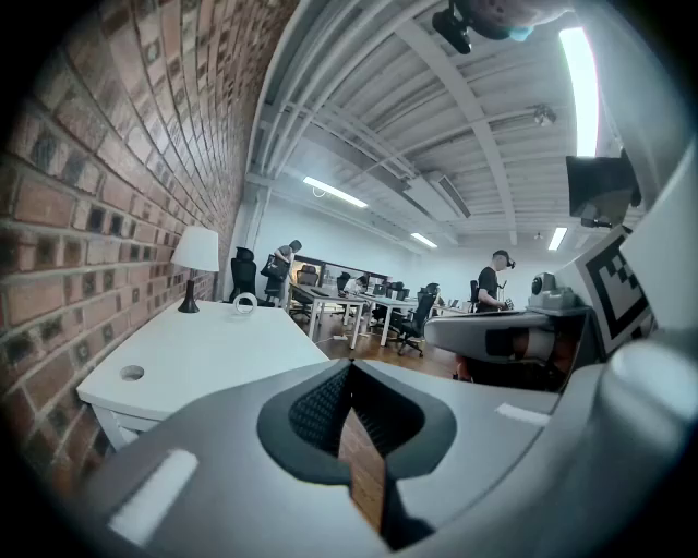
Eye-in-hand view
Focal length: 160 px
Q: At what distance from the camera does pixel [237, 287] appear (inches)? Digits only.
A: 74.0
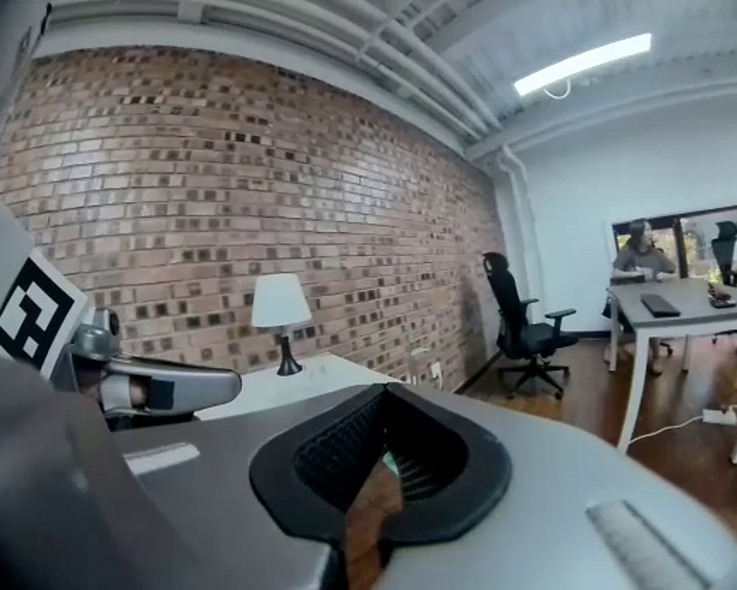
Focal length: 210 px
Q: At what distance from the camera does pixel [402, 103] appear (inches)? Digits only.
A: 54.7
